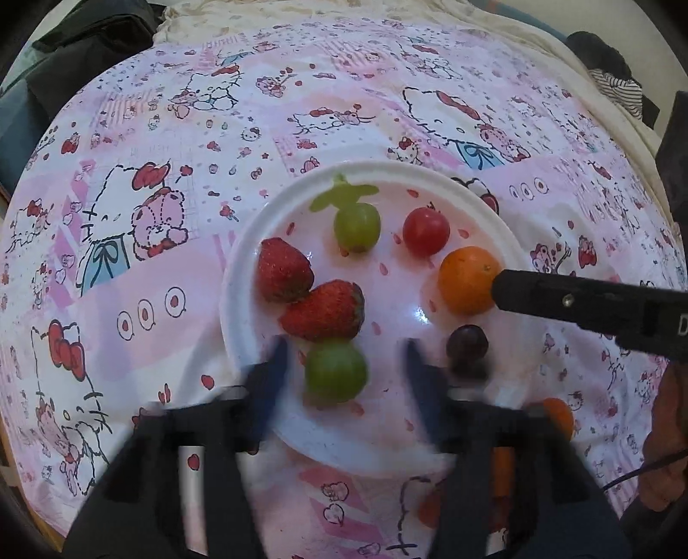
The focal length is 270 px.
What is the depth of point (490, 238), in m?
0.174
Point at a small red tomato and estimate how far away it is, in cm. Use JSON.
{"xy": [426, 228], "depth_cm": 16.3}
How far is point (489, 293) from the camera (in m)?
0.142
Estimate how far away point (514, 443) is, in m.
0.052
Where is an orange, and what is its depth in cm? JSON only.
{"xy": [469, 270], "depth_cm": 14.4}
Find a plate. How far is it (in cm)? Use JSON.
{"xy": [373, 435], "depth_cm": 12.1}
